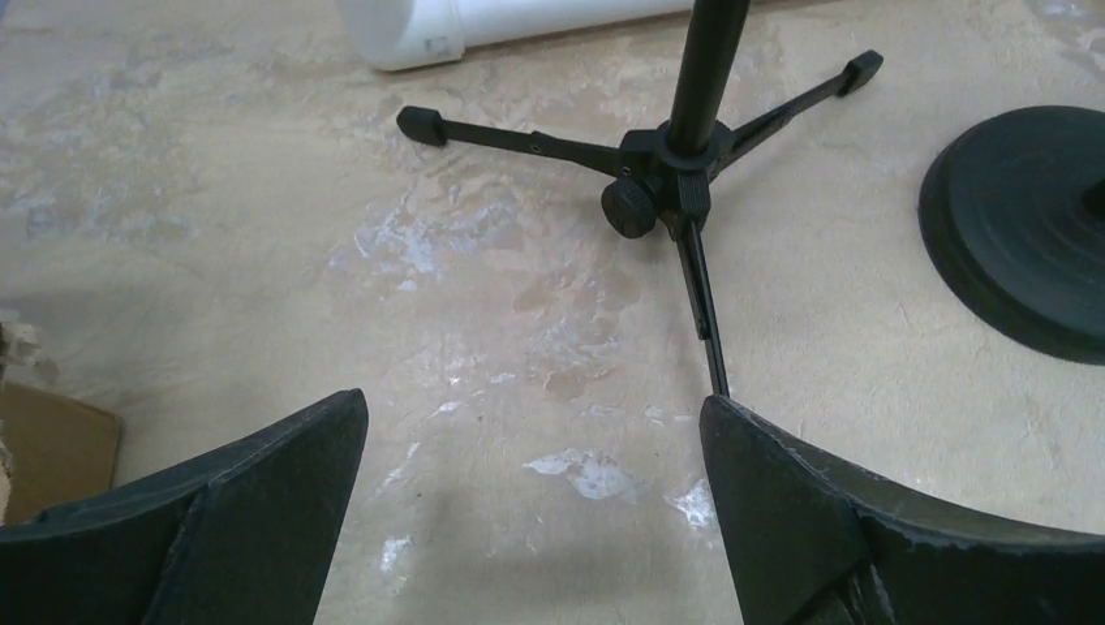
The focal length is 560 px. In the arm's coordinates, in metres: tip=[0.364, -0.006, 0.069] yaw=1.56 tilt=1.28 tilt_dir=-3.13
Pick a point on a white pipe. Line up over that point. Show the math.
White pipe: pixel (443, 25)
Spot straight below the gripper: (547, 451)
Gap right in the image ~ -0.047 m
Gap up in the image ~ 0.182 m
Image right, in the arm's axes = (cos(yaw), sin(yaw)) = (cos(1.56), sin(1.56)) = (0.011, 1.000)
Image up, in the arm's axes = (-sin(yaw), cos(yaw)) = (-1.000, 0.011)
Move = gap right * image right + gap up * image up = -0.047 * (0.011, 1.000) + 0.182 * (-1.000, 0.011) = (-0.183, -0.045) m
Target = tip + move = (0.364, -0.006) + (-0.183, -0.045) = (0.181, -0.051) m
Distance to move = sqrt((-0.183)**2 + (-0.045)**2) = 0.188 m
Lined up before moving (within 0.02 m)? 0.188 >= 0.02, so no
